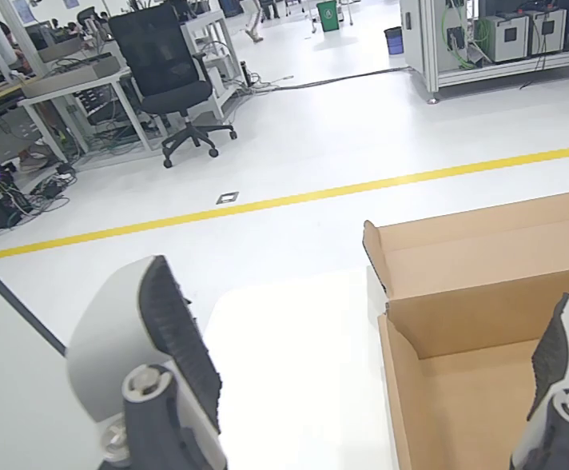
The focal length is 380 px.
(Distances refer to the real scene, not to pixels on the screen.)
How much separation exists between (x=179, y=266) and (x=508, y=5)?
10.053 feet

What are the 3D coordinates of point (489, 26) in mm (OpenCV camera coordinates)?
(1464, -1525, 2645)

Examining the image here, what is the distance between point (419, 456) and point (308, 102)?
370.7 cm

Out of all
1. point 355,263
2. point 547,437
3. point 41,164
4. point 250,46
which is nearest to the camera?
point 547,437

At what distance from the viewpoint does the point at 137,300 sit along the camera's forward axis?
9.6 centimetres

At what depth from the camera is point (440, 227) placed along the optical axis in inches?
20.66

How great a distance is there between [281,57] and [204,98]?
2.560 m

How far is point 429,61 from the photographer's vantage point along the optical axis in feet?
9.054

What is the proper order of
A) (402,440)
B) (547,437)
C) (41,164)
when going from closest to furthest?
(547,437) → (402,440) → (41,164)

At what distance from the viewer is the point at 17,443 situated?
504mm

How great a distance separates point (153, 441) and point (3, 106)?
4.495 metres

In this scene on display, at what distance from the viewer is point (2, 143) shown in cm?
378.9

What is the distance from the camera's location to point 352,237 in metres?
1.781

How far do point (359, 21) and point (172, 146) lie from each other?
140.62 inches

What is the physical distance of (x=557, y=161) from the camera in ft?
5.874

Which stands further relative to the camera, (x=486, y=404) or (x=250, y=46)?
(x=250, y=46)

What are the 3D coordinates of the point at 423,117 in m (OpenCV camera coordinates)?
(0.998, -0.859, 2.708)

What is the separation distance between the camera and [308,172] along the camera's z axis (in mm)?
2487

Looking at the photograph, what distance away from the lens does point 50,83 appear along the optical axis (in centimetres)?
362.8

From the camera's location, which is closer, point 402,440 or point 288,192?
point 402,440

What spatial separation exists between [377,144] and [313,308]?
2.292 metres

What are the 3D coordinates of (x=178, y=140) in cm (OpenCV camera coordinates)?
(-85.7, -77.3, 344.4)

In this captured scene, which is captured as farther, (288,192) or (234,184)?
(234,184)
